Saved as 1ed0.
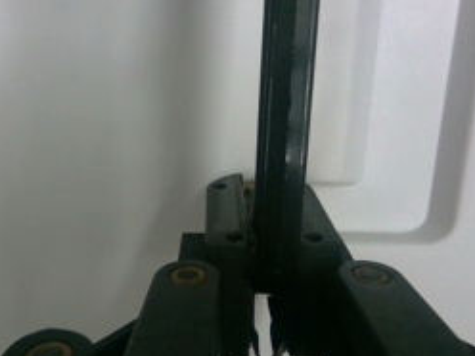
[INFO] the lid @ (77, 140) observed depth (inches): 5.9
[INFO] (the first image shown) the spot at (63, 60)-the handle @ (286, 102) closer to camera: handle @ (286, 102)
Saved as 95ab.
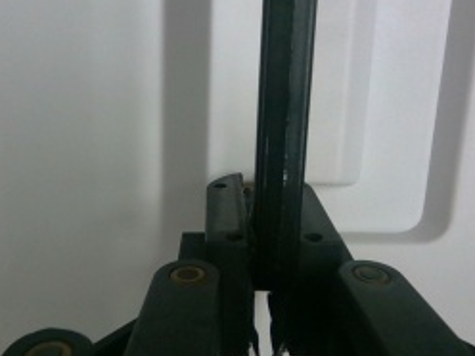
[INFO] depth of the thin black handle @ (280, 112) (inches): 3.1
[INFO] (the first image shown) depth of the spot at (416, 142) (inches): 6.5
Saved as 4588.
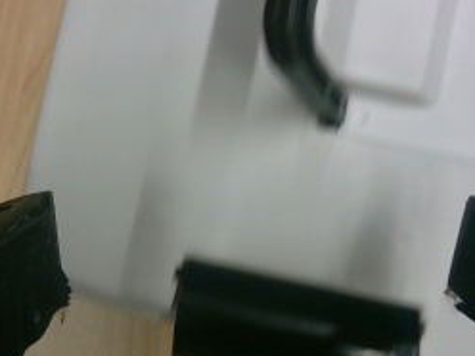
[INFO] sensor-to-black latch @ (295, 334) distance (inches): 4.4
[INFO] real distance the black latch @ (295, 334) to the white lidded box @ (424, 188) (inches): 2.2
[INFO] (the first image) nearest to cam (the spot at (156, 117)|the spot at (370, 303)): spot at (370, 303)
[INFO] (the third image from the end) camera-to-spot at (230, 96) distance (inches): 5.8
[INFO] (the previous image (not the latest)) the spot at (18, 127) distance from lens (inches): 5.8
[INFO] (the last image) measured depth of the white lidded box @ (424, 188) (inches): 4.9
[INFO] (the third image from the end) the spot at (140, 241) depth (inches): 6.3
